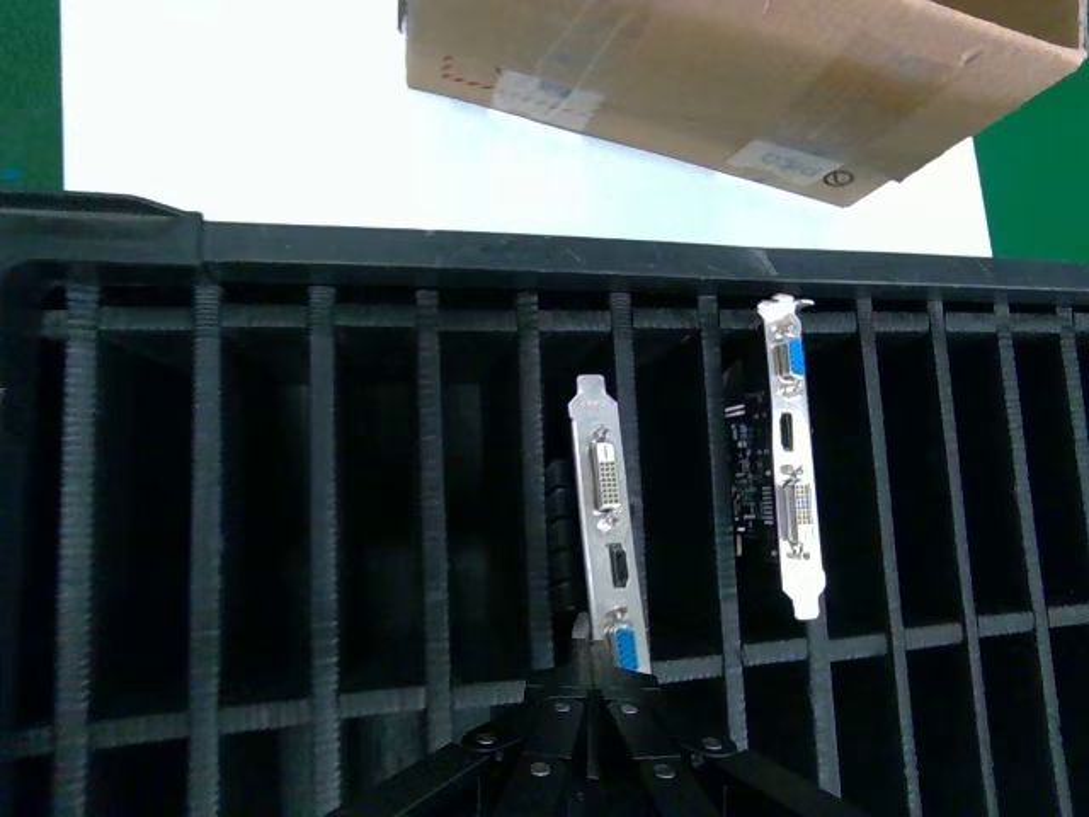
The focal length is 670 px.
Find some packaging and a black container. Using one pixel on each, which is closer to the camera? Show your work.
Packaging: at (822, 101), depth ≈ 35.4 cm
Black container: at (172, 429), depth ≈ 26.5 cm
Compare the depths: 26.5 < 35.4
Closer to the camera: black container
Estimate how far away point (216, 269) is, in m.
0.23
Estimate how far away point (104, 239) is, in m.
0.22
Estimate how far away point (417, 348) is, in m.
0.26
